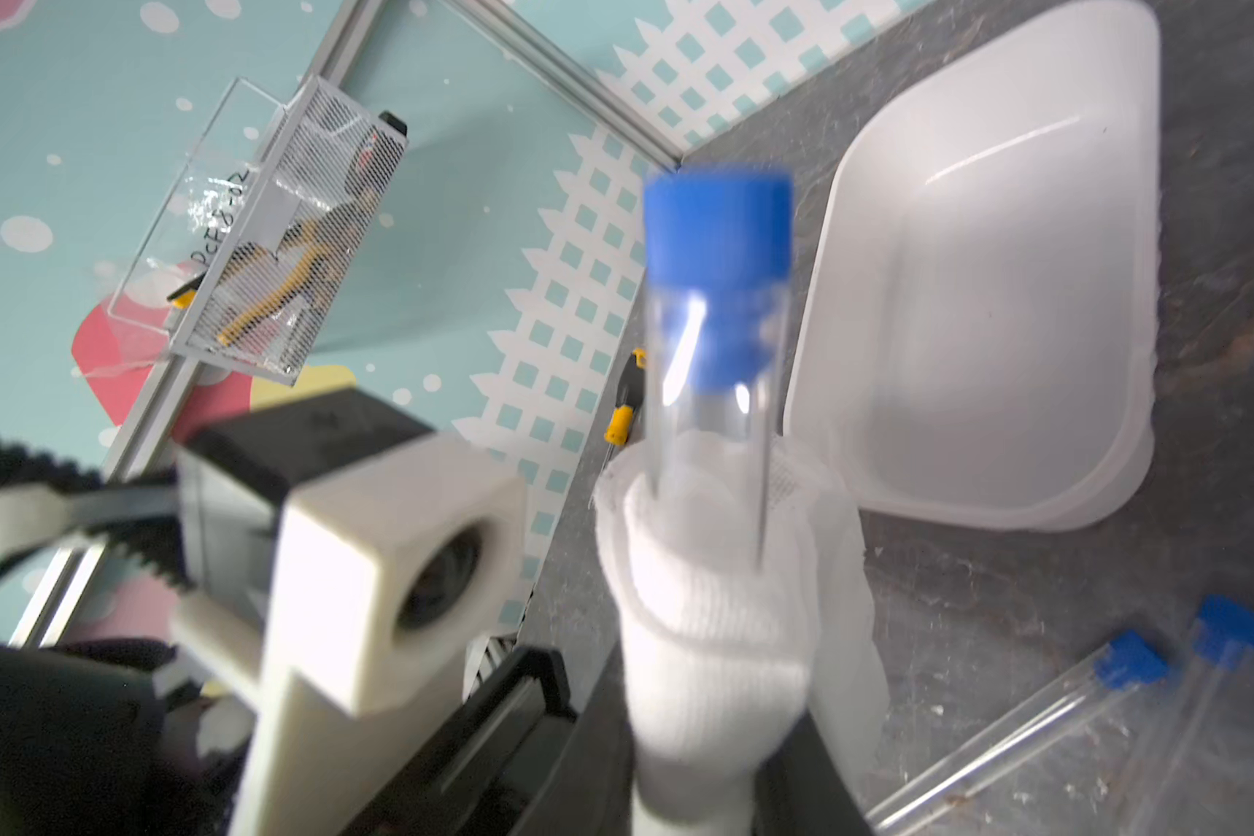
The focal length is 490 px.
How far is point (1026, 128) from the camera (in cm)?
29.6
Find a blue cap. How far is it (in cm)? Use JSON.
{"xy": [1233, 630], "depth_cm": 17.2}
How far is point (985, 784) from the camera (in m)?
0.215
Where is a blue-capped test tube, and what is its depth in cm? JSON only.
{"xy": [1125, 664], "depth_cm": 18.9}
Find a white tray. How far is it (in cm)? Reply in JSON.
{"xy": [970, 390], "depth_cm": 27.8}
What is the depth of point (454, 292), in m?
0.644
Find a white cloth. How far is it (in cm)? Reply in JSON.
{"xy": [746, 645], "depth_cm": 6.3}
